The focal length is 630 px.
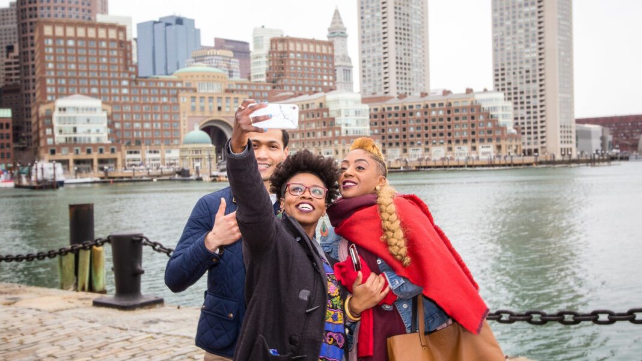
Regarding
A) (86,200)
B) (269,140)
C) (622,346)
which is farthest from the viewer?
(86,200)

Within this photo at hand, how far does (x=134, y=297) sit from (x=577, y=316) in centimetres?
574

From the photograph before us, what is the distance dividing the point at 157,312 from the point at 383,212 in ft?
18.8

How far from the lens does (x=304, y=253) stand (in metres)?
3.11

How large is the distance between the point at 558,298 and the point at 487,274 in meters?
3.22

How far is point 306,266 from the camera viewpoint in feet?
10.1

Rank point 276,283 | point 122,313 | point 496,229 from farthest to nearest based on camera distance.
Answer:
point 496,229 > point 122,313 > point 276,283

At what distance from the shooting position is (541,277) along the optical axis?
57.4 ft

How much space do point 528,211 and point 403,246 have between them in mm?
35409

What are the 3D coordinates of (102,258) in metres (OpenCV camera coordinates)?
(-4.09, 1.46, 11.85)

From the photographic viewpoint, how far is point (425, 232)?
10.8 ft

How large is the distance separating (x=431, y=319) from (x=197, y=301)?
40.7ft

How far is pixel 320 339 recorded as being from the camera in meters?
2.99

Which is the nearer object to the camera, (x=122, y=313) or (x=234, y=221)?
(x=234, y=221)

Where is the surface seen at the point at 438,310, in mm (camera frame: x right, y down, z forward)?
(620, 685, 3338)

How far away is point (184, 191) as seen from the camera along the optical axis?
71.9 meters

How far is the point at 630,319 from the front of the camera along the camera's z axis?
5172 mm

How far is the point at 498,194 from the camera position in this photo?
174ft

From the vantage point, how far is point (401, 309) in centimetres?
331

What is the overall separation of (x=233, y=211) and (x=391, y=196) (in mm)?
996

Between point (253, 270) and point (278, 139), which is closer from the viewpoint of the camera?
point (253, 270)

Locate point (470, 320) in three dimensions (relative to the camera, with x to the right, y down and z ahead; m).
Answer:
(0.76, 0.71, 3.20)

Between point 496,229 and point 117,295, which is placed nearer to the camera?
point 117,295
